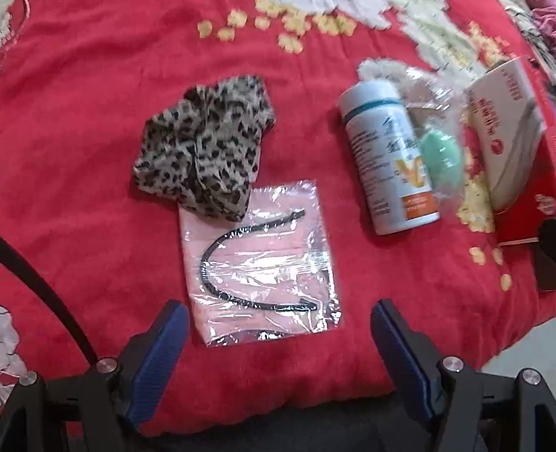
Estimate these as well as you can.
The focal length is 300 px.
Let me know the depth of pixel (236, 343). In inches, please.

6.0 inches

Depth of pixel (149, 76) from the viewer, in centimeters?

19.5 centimeters

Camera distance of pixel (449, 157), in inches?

7.6 inches

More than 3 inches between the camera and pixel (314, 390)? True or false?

true

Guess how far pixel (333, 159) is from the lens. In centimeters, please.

21.1 centimeters

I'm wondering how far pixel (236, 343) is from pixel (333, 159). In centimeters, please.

14.2 centimeters

